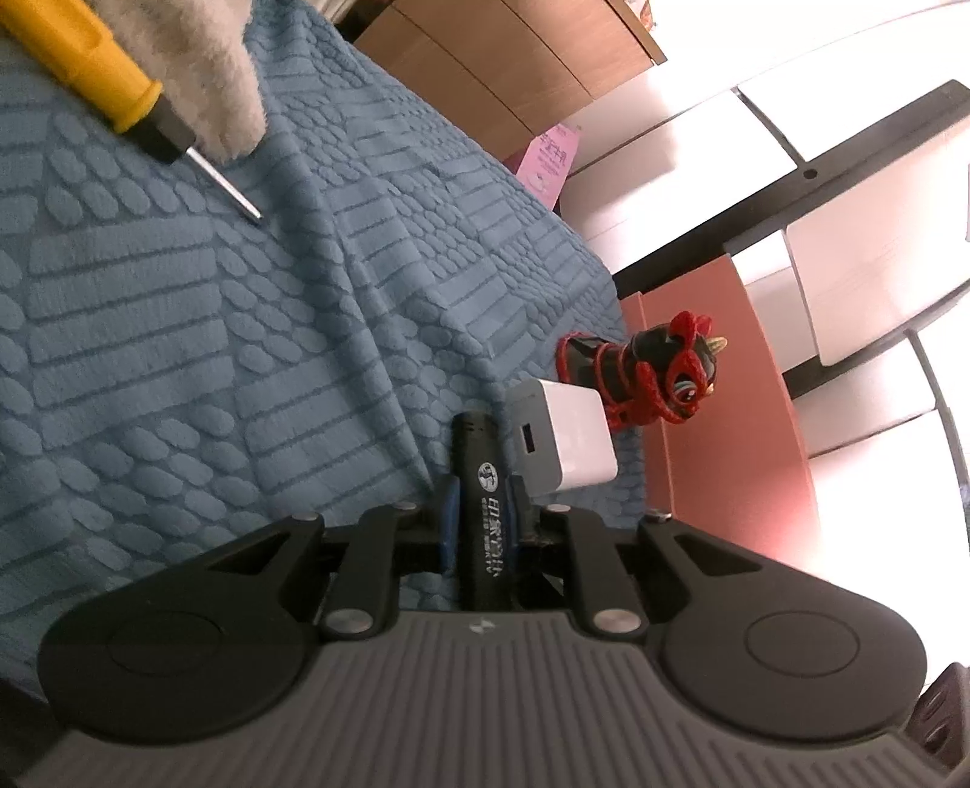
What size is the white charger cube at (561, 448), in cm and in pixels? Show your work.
Real size ≈ 4.9 cm
Opposite edges: (546, 380), (570, 489)
Apparent size = √((570 − 546)² + (489 − 380)²) = 112 px
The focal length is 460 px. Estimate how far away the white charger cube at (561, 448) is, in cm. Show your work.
Distance = focal length × real size ÷ apparent size = 460 × 4.9 ÷ 112 = 20.1 cm
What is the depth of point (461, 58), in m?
0.686
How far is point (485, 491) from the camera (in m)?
0.157
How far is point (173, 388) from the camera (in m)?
0.109
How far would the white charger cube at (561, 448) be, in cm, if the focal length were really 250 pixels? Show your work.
Distance = focal length × real size ÷ apparent size = 250 × 4.9 ÷ 112 = 10.9 cm
